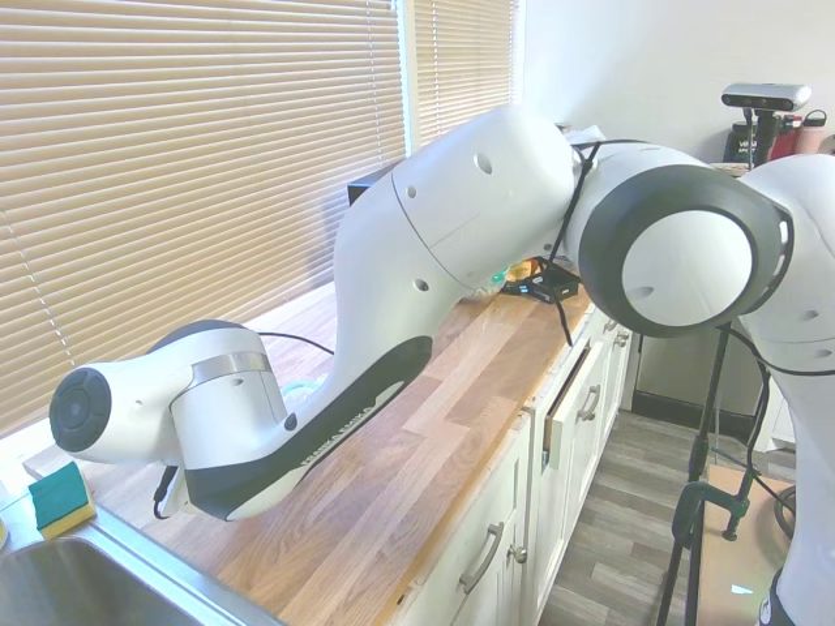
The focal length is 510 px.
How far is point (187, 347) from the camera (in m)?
0.46
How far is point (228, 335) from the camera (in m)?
0.47
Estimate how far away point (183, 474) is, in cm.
57.8
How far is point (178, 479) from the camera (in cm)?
57.7
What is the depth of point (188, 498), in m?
0.59
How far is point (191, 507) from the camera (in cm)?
59.9
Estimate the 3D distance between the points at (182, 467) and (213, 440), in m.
0.19
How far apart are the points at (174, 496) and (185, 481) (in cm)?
1.9
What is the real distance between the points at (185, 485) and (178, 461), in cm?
6.4
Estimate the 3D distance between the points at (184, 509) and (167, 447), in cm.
14.5
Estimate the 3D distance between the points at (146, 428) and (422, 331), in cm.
26.2
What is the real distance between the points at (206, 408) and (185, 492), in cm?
20.0
